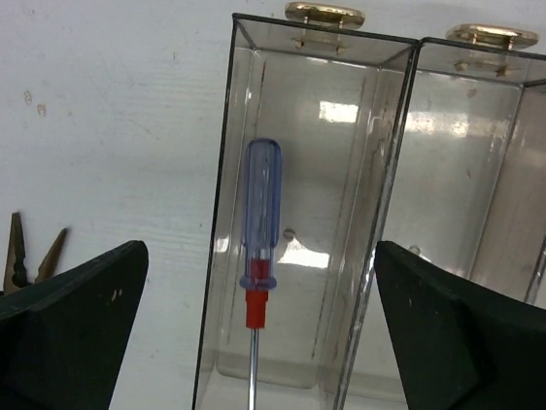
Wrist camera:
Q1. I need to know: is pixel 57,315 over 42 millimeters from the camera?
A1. yes

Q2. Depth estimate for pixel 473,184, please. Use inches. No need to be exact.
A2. Maybe 9 inches.

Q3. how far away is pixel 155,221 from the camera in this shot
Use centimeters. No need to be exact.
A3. Around 24 centimeters.

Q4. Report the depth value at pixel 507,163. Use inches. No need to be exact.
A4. I'd say 9 inches.

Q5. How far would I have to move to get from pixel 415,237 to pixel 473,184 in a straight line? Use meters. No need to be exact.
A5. It's about 0.05 meters.

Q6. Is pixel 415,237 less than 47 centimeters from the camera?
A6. yes

